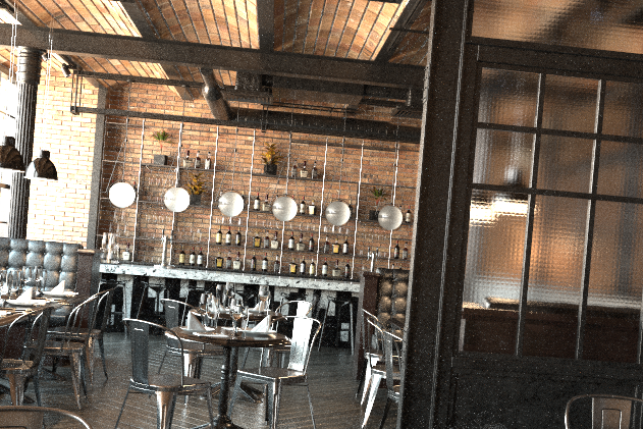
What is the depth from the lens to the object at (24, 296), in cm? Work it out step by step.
Edges: (8, 303), (33, 286)
Physical size parallel to the image plane ≈ 23.9 cm
Size in pixels = √((33 - 8)² + (303 - 286)²) = 30 px
Focal length ≈ 900 px
Distance = focal length · physical size / size in pixels = 900 · 23.9 / 30 = 717.0 cm
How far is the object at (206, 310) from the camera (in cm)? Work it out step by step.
Edges: (205, 292), (208, 326)
Physical size parallel to the image plane ≈ 24.0 cm
Size in pixels = √((208 - 205)² + (326 - 292)²) = 34 px
Distance = focal length · physical size / size in pixels = 900 · 24.0 / 34 = 635.3 cm
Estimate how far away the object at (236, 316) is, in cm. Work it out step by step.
Edges: (234, 295), (239, 330)
Physical size parallel to the image plane ≈ 23.8 cm
Size in pixels = √((239 - 234)² + (330 - 295)²) = 35 px
Distance = focal length · physical size / size in pixels = 900 · 23.8 / 35 = 612.0 cm
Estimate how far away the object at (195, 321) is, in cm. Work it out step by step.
Edges: (189, 311), (212, 330)
Physical size parallel to the image plane ≈ 20.4 cm
Size in pixels = √((212 - 189)² + (330 - 311)²) = 30 px
Distance = focal length · physical size / size in pixels = 900 · 20.4 / 30 = 612.0 cm
